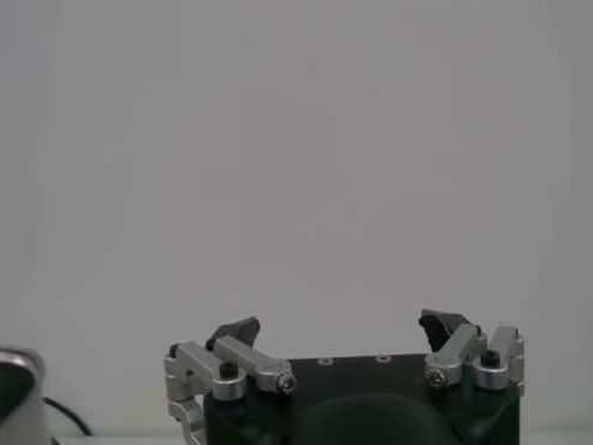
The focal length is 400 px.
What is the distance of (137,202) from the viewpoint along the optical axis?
515 millimetres

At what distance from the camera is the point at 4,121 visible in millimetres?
534

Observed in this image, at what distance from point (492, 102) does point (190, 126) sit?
0.342 m

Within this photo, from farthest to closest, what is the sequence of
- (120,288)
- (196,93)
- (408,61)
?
1. (120,288)
2. (196,93)
3. (408,61)

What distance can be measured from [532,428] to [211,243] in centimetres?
46.0

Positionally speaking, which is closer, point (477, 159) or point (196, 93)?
point (477, 159)

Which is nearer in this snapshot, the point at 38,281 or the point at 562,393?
the point at 562,393

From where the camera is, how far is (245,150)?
476mm

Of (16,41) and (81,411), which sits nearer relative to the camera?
(16,41)

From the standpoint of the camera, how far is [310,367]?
0.529 feet

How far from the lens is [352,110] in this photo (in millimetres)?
442

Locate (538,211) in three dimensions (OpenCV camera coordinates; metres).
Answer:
(0.266, -0.013, 0.422)

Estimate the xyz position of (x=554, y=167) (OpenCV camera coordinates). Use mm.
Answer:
(278, -59, 410)

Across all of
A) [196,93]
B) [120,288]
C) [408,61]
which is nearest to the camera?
[408,61]

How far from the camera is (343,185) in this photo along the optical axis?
45.9 cm

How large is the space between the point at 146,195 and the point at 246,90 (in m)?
0.182

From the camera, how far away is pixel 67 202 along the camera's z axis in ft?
1.749

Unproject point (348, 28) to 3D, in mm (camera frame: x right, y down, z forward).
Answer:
(56, -209, 428)

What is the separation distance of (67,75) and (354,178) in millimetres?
378

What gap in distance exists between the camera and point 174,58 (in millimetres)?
477

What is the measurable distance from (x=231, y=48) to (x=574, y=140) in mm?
388

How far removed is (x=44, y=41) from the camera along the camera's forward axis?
1.674ft

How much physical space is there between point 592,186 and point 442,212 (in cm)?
15.8
